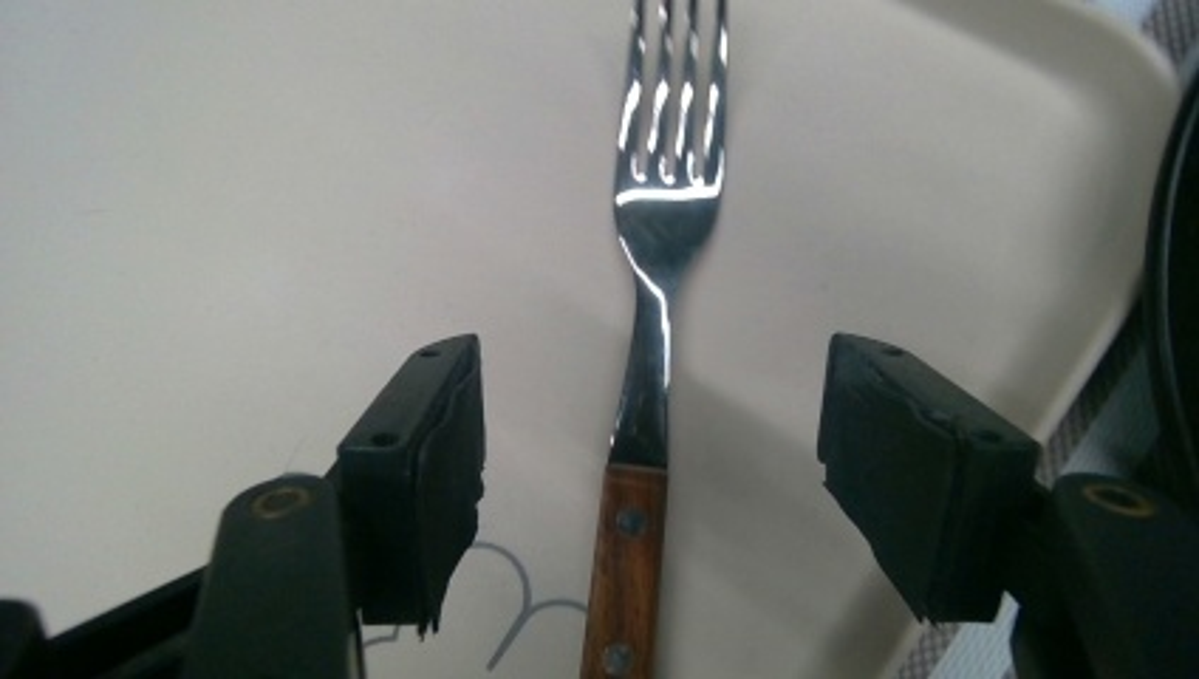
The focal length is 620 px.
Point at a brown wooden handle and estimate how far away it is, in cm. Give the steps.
Pixel: (626, 572)
Endpoints: (595, 570), (657, 577)
Span in pixels = √((657 − 595)² + (577 − 570)²) = 62 px
Physical span ≈ 1.2 cm
Depth = focal length × physical span / span in pixels = 620 × 1.2 / 62 = 12.0 cm
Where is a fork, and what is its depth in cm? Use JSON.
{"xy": [671, 162], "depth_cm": 14.3}
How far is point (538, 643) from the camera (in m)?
0.135
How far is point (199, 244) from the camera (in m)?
0.159
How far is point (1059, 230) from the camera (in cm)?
12.8
